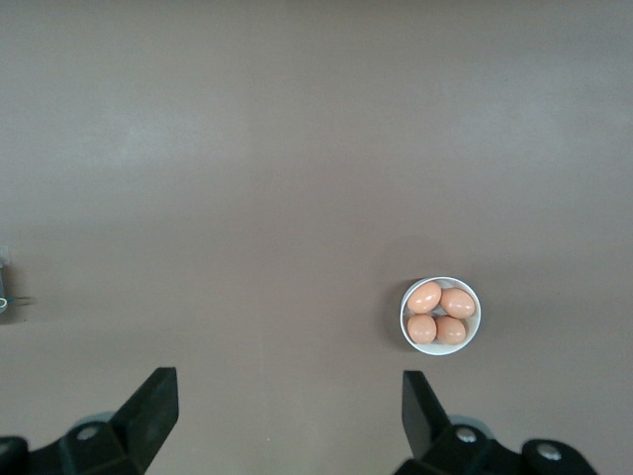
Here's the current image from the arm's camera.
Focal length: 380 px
### What's the distance to the surface at [134, 82] from the camera position?
Options: 101.1 centimeters | 54.8 centimeters | 186.5 centimeters
54.8 centimeters

### How far away does the surface at [549, 333] sit from the point where this was shot?
Options: 29.0 centimeters | 61.7 centimeters
61.7 centimeters

### distance from camera to the surface at [308, 208]?
Options: 9.4 centimeters | 17.2 centimeters | 31.6 centimeters | 58.0 centimeters
58.0 centimeters

### Please determine how far apart the surface at [308, 208] and the surface at [549, 333] are.
Options: 80.1 centimeters | 44.1 centimeters
44.1 centimeters

